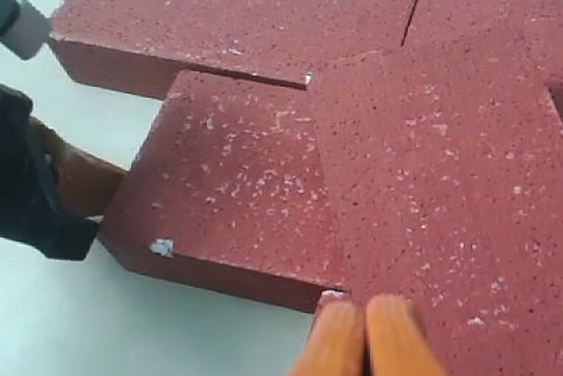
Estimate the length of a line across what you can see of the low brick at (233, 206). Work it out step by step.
True size ≈ 12.4 cm
Opposite edges: (214, 289), (261, 85)
Size in the image = sqrt((261 - 214)^2 + (289 - 85)^2) = 209 px
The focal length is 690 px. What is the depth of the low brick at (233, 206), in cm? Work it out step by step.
Distance from the camera = focal length * true size / size in the image = 690 * 12.4 / 209 = 40.9 cm
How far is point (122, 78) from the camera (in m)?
0.467
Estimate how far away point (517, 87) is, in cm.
34.3
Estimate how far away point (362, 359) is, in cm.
9.5
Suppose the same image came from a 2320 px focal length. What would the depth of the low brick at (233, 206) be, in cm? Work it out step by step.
Distance from the camera = focal length * true size / size in the image = 2320 * 12.4 / 209 = 137.6 cm
